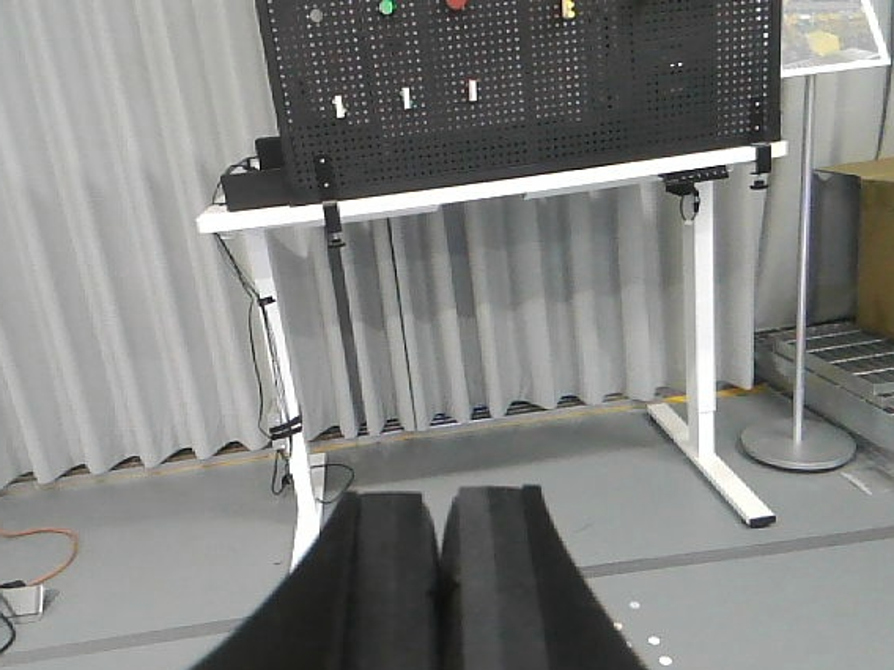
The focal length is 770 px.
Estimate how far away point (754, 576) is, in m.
1.60
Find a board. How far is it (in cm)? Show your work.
Pixel: (581, 95)
Edges: (274, 106), (779, 106)
Span in pixels = 779 − 274 = 505 px
Real span ≈ 98.3 cm
Depth = focal length × real span / span in pixels = 770 × 98.3 / 505 = 149.9 cm
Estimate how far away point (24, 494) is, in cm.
232.6
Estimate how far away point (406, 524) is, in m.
0.11
